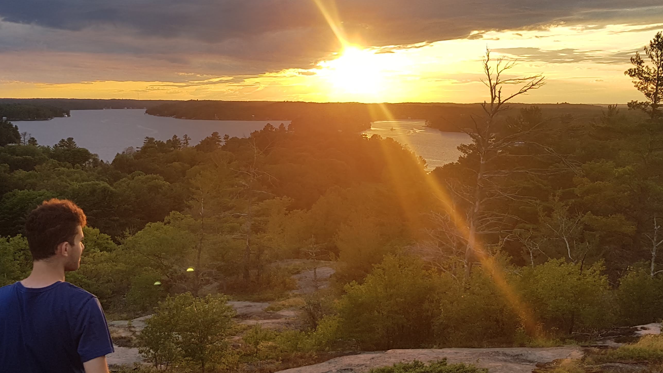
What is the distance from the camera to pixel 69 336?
3413 millimetres

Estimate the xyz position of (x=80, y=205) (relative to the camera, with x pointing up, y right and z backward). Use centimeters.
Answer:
(-206, -2760, -5640)

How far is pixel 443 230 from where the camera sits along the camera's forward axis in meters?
20.0

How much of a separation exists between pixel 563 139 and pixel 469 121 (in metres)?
14.6

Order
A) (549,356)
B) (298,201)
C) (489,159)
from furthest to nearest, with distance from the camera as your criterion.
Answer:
(298,201), (489,159), (549,356)

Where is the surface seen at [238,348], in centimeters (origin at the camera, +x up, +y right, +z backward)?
(-563, -326, -1846)

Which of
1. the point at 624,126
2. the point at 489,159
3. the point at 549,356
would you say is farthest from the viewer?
the point at 624,126

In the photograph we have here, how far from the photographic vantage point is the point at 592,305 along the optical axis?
19.1 metres

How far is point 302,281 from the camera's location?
1575 inches

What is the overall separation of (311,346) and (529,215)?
25940 millimetres

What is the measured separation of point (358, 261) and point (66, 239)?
88.6 ft

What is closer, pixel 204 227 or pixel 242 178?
pixel 204 227

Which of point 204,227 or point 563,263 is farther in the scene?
point 204,227

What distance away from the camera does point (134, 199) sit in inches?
2273

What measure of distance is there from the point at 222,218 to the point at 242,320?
12.0 metres

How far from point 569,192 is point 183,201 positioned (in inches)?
1578

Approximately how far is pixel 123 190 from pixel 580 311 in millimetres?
49928

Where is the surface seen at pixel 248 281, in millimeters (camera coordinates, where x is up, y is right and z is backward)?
(-6833, -6073, -38157)

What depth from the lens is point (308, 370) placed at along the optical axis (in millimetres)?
12671

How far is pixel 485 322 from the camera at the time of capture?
1673 centimetres

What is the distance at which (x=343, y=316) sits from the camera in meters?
17.5

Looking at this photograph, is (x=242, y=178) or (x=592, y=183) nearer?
(x=592, y=183)

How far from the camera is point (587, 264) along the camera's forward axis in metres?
31.7
